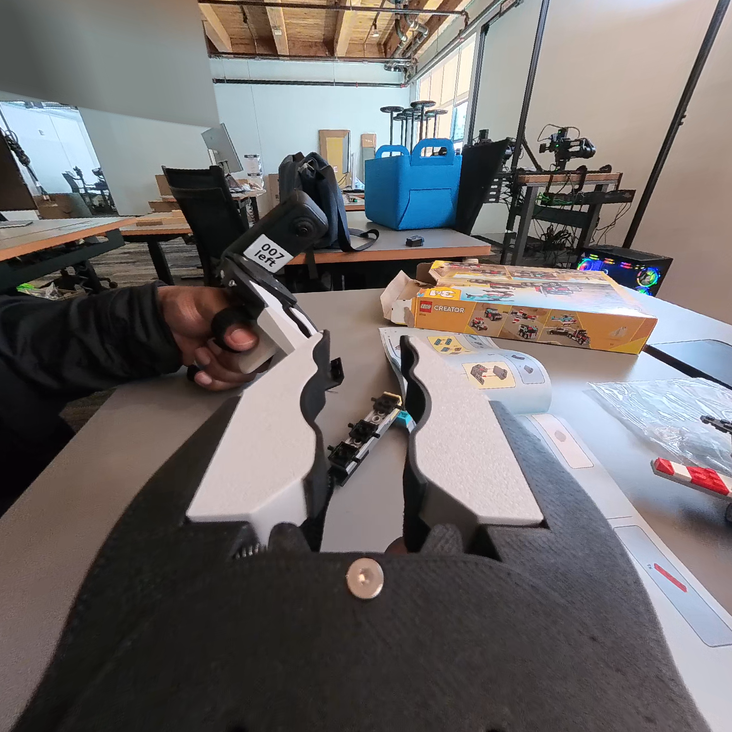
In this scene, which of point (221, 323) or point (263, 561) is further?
point (221, 323)

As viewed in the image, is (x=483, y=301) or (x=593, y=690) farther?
(x=483, y=301)

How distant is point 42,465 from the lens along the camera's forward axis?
28.8cm

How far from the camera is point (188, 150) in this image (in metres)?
4.935

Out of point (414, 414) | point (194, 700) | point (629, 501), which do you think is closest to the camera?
point (194, 700)

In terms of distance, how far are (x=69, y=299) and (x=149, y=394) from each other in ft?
0.382

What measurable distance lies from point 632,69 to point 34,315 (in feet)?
12.728

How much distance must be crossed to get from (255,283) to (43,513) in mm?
209

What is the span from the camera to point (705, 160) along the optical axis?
2.041 m

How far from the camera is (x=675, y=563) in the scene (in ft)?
0.551

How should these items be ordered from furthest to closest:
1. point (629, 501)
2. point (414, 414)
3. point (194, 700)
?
1. point (629, 501)
2. point (414, 414)
3. point (194, 700)

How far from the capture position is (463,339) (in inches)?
15.50

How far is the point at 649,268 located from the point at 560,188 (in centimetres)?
89.2

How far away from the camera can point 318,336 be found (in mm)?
125

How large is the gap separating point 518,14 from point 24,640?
5.291m

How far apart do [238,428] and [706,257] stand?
10.329ft

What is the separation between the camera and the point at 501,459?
3.02 inches

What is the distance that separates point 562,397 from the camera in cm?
29.4

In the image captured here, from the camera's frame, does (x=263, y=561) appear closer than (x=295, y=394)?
Yes

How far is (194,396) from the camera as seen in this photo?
0.302m

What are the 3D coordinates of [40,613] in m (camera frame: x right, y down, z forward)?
(-0.160, 0.122, 0.154)

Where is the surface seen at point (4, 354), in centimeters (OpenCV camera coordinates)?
(-31.7, -1.0, 27.4)

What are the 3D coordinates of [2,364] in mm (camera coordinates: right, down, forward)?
(-317, -1, 272)
